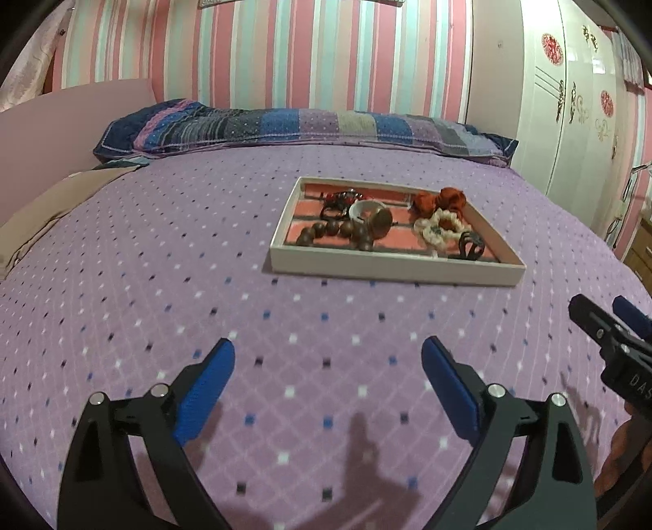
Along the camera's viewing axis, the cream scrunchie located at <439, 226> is 0.365 metres out.
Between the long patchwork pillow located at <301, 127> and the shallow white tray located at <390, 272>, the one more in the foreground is the shallow white tray.
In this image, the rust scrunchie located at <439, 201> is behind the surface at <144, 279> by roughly 0.139 metres.
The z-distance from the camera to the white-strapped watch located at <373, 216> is 0.322 metres.
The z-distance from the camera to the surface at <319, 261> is 0.263 metres.
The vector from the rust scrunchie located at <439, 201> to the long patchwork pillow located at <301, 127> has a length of 0.761 metres.
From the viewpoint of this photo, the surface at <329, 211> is 0.404 metres away.
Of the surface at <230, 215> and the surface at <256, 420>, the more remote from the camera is the surface at <230, 215>.
